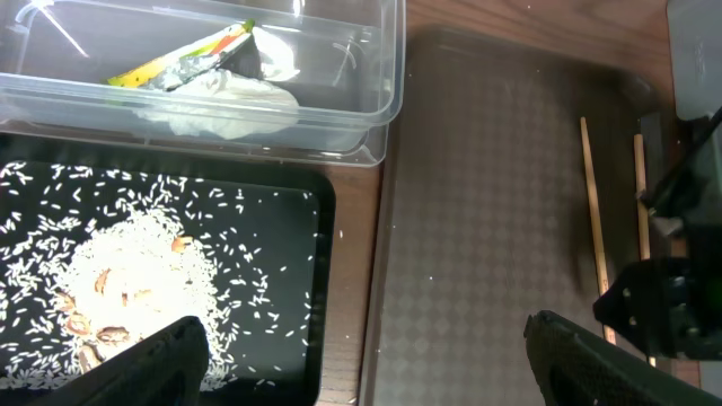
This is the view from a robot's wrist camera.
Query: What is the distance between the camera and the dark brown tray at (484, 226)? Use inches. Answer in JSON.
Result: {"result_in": 13.6}
